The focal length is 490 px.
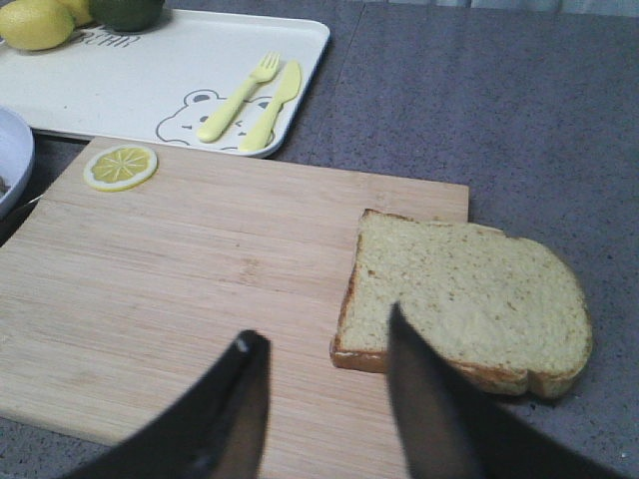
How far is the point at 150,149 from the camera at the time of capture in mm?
431

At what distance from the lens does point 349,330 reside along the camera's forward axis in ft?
0.94

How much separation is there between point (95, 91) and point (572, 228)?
47.4 cm

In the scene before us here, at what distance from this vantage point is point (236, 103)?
48.9 cm

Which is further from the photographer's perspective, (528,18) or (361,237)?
(528,18)

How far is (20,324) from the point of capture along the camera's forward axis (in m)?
0.32

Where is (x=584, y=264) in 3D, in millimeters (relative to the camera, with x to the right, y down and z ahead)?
(193, 27, 357)

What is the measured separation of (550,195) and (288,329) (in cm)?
24.9

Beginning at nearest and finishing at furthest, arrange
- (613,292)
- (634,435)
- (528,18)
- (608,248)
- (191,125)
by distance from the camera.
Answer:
(634,435) → (613,292) → (608,248) → (191,125) → (528,18)

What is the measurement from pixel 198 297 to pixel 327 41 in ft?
1.29

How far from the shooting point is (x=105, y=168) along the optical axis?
0.42 meters

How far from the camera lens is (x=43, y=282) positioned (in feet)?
1.12

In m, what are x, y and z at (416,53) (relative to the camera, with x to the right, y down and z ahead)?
(0.117, -0.203, 0.575)

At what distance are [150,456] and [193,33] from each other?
61.0cm

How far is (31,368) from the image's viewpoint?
297 millimetres

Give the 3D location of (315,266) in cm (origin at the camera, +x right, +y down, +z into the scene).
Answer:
(-0.1, 2.7, 34.3)

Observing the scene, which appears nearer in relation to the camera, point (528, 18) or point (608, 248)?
point (608, 248)

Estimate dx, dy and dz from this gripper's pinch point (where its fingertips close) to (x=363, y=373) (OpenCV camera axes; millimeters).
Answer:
(25, 53, 171)

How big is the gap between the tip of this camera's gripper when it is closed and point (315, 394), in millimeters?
175

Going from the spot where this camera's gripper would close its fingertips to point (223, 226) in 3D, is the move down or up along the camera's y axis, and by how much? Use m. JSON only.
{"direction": "up", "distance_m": 0.033}

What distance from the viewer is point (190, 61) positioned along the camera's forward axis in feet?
1.84

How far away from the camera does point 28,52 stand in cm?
58.3

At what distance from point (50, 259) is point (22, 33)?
1.124ft

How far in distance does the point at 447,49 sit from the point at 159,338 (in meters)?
0.46

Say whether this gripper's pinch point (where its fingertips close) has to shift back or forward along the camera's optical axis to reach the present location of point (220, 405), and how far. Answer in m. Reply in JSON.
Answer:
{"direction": "back", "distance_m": 0.030}

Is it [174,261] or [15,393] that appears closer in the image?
[15,393]

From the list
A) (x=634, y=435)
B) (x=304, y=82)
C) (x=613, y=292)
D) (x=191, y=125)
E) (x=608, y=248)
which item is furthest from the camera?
(x=304, y=82)
